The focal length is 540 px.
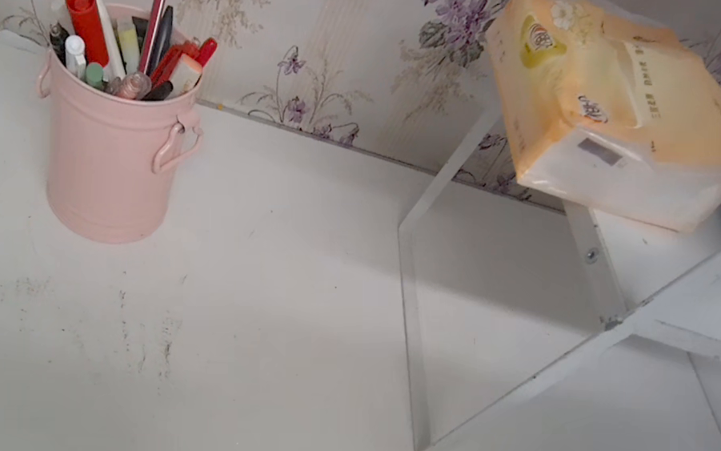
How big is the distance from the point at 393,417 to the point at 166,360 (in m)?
0.163

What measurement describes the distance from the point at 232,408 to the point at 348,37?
33.9cm

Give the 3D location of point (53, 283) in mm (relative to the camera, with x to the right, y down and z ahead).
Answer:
(-202, 33, 321)

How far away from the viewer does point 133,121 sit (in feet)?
0.989

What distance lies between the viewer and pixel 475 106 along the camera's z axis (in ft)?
1.961

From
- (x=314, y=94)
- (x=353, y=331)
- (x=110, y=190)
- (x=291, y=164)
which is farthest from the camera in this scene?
(x=314, y=94)

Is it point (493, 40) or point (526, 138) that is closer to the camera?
point (526, 138)

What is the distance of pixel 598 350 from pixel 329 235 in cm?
23.7

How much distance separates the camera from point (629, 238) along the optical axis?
1.024 ft

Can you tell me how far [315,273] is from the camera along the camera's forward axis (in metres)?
0.439

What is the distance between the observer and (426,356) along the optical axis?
43.7 cm

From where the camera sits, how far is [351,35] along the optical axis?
53.1 centimetres

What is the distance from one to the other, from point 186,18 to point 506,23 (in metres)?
0.272

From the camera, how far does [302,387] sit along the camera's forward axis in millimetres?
366

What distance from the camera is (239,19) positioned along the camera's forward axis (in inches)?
19.81

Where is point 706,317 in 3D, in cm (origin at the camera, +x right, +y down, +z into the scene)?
(15.0, 4.3, 29.7)

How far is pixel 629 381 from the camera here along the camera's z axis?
1.724ft

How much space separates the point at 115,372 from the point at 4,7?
0.354 metres

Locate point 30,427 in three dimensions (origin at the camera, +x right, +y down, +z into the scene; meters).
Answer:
(-0.183, 0.105, 0.258)

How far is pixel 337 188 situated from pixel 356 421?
218mm

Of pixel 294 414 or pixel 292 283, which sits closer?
pixel 294 414

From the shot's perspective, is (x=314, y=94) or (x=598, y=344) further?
(x=314, y=94)

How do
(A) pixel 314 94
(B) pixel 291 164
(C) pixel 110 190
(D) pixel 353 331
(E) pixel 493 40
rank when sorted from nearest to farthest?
1. (C) pixel 110 190
2. (E) pixel 493 40
3. (D) pixel 353 331
4. (B) pixel 291 164
5. (A) pixel 314 94
